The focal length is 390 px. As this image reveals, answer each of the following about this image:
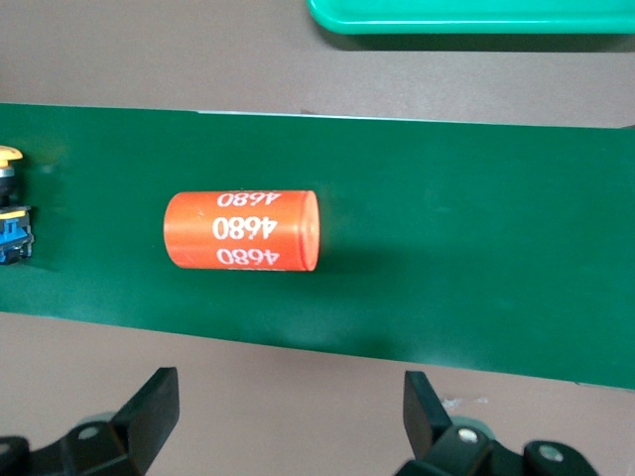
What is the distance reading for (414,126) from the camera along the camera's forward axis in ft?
0.730

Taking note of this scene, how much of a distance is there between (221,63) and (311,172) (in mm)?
139

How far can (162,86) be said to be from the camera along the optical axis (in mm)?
313

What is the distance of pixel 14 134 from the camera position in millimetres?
256

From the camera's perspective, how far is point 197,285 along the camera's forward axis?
25.6cm

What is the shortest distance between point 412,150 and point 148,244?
18.1 cm

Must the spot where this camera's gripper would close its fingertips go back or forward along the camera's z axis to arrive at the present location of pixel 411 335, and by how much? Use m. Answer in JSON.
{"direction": "forward", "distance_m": 0.076}

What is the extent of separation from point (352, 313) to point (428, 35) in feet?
0.679

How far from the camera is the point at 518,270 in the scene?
22.6 centimetres

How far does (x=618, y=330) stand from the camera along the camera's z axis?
223 mm

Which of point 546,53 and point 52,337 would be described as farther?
point 52,337

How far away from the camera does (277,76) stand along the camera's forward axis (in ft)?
0.977

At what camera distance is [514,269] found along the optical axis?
0.226m

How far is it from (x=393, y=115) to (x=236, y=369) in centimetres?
25.2

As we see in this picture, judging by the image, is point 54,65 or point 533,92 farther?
point 54,65

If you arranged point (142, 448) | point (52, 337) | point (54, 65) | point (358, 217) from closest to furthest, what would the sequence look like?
point (142, 448)
point (358, 217)
point (54, 65)
point (52, 337)

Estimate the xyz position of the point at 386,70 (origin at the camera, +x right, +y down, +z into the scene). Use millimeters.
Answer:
(49, -126, 285)

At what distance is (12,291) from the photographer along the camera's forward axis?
275 millimetres

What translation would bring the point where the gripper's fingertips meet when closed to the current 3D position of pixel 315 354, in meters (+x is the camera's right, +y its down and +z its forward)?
(0.006, 0.039, 0.164)

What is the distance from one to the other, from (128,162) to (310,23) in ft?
0.549

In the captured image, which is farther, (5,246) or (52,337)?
(52,337)

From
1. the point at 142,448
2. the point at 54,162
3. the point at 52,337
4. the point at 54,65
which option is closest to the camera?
the point at 142,448

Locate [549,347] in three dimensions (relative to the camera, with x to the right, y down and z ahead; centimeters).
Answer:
(13.8, 6.5, 23.0)

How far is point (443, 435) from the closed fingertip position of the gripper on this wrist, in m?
0.072

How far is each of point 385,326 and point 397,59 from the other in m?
0.194

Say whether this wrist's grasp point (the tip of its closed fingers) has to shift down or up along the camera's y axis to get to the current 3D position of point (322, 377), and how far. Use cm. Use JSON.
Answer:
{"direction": "down", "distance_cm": 5.9}

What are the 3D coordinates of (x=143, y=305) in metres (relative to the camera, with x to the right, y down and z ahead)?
(-0.122, 0.046, 0.264)
